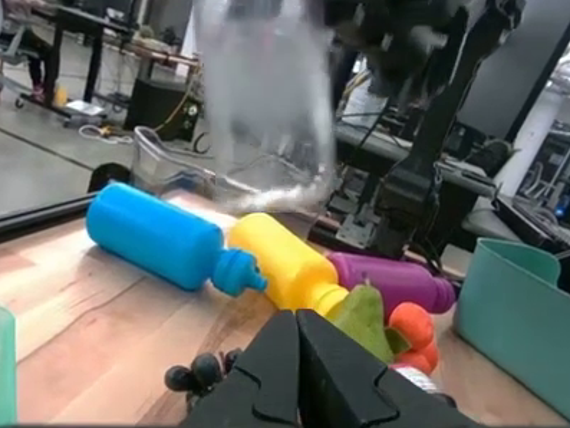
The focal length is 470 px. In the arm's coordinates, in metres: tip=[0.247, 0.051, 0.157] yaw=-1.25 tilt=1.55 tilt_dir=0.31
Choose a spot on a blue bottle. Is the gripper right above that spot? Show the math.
Blue bottle: pixel (142, 229)
Spot straight below the gripper: below the image
Gap right in the image ≈ -0.089 m
Gap up in the image ≈ 0.349 m
Image right, in the arm's axes = (cos(yaw), sin(yaw)) = (cos(-1.25), sin(-1.25)) = (0.315, -0.949)
Image up, in the arm's axes = (-sin(yaw), cos(yaw)) = (0.949, 0.315)
Move = gap right × image right + gap up × image up = -0.089 × (0.315, -0.949) + 0.349 × (0.949, 0.315) = (0.303, 0.194) m
Goal = tip + move = (0.247, 0.051) + (0.303, 0.194) = (0.550, 0.245) m
Distance to move = √(0.303² + 0.194²) = 0.360 m
Lined up (within 0.02 m)? 0.360 ≥ 0.02, so no
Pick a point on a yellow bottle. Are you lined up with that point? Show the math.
Yellow bottle: pixel (299, 272)
Spot straight below the gripper: below the image
Gap right in the image ≈ 0.074 m
Gap up in the image ≈ 0.331 m
Image right, in the arm's axes = (cos(yaw), sin(yaw)) = (cos(-1.25), sin(-1.25)) = (0.315, -0.949)
Image up, in the arm's axes = (-sin(yaw), cos(yaw)) = (0.949, 0.315)
Move = gap right × image right + gap up × image up = 0.074 × (0.315, -0.949) + 0.331 × (0.949, 0.315) = (0.337, 0.034) m
Goal = tip + move = (0.247, 0.051) + (0.337, 0.034) = (0.584, 0.085) m
Distance to move = √(0.337² + 0.034²) = 0.339 m
Lined up (within 0.02 m)? 0.339 ≥ 0.02, so no
